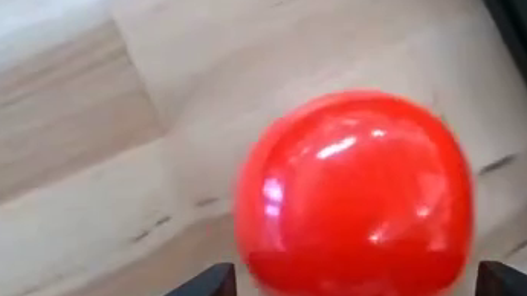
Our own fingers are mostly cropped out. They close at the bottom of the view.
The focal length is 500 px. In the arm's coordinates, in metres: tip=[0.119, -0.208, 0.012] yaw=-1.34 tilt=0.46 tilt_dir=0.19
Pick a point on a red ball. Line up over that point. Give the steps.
Red ball: pixel (356, 189)
Spot straight below the gripper: (363, 285)
Error right in the picture ≈ -0.002 m
Error up in the picture ≈ 0.020 m
Picture right, in the arm's axes = (cos(yaw), sin(yaw)) = (cos(-1.34), sin(-1.34)) = (0.229, -0.973)
Picture up, in the arm's axes = (-sin(yaw), cos(yaw)) = (0.973, 0.229)
Move = error right × picture right + error up × picture up = -0.002 × (0.229, -0.973) + 0.020 × (0.973, 0.229) = (0.019, 0.007) m
Target = tip + move = (0.119, -0.208) + (0.019, 0.007) = (0.138, -0.201) m
Length of the move = √(0.019² + 0.007²) = 0.02025 m
Lined up before the move (within 0.02 m)? 0.02025 ≥ 0.02, so no
